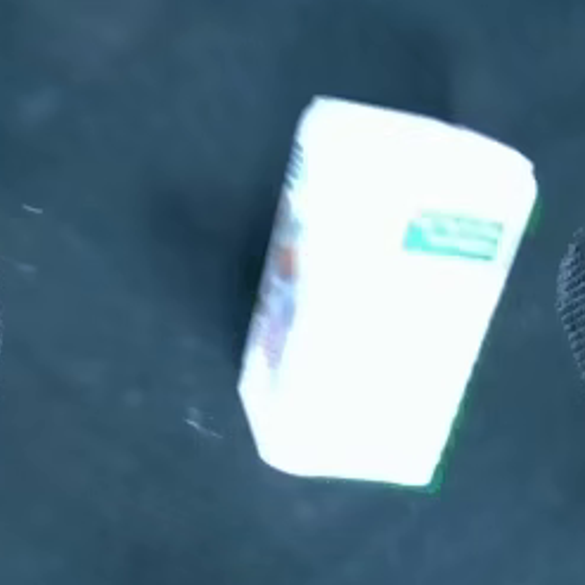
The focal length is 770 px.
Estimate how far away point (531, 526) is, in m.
0.24
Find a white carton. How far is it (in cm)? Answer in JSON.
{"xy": [408, 197], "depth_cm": 15.1}
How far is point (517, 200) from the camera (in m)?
0.15
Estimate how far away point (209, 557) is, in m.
0.23
